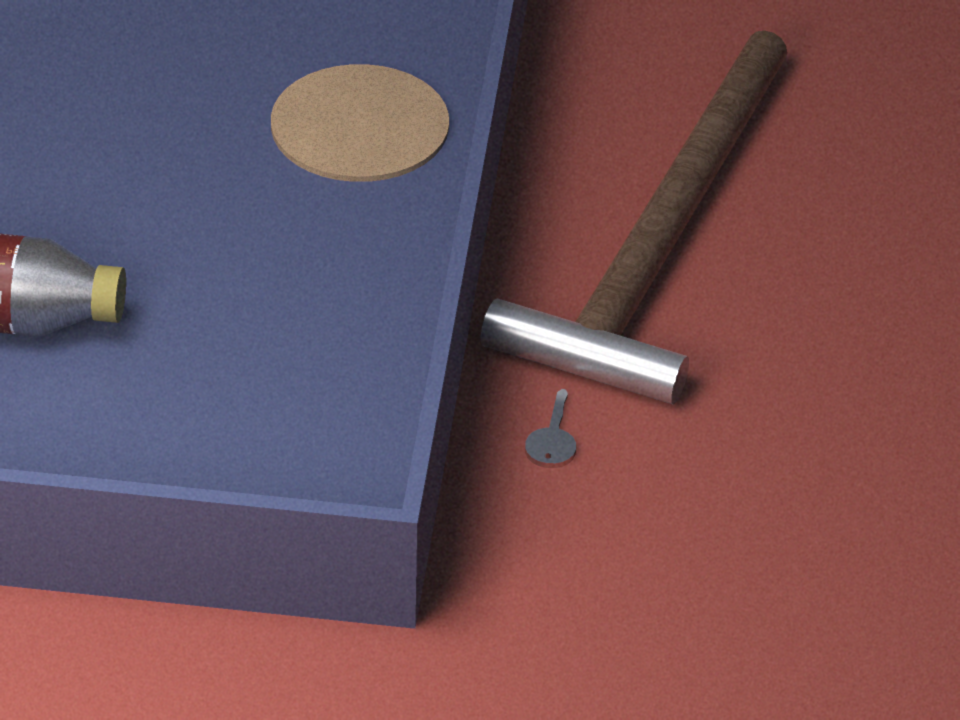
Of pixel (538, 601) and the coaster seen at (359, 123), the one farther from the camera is the coaster seen at (359, 123).
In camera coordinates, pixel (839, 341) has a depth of 185 centimeters.
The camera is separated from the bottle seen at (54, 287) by 180 centimeters.
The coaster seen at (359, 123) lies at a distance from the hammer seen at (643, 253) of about 21 centimeters.
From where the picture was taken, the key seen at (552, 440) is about 179 centimeters away.
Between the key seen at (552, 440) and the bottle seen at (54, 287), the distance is 28 centimeters.
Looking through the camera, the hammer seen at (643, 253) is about 187 centimeters away.
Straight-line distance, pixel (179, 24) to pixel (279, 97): 10 centimeters.
